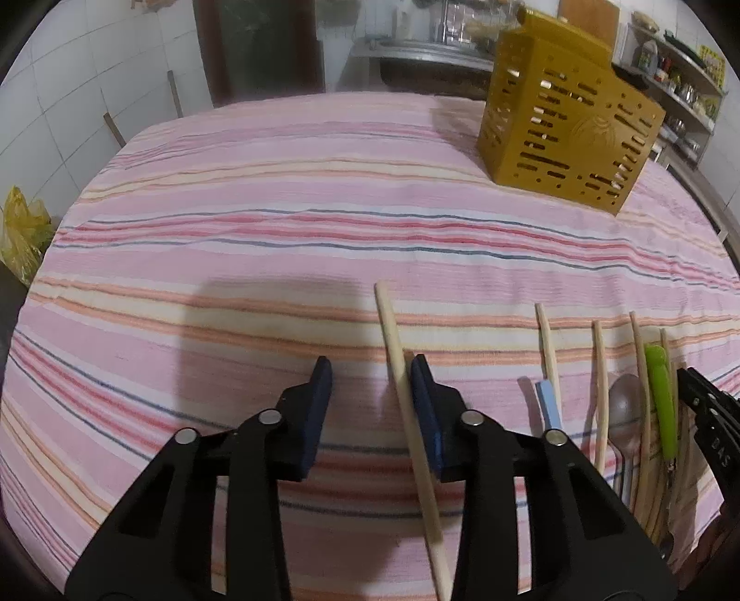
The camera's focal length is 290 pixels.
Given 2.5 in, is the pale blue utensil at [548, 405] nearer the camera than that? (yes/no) no
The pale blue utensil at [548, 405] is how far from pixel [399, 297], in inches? 3.6 in
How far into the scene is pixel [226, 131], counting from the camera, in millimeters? 260 mm
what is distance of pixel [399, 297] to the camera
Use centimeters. 14.4 cm
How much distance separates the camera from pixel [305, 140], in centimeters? 23.5 cm
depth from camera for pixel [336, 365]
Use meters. 0.124 m
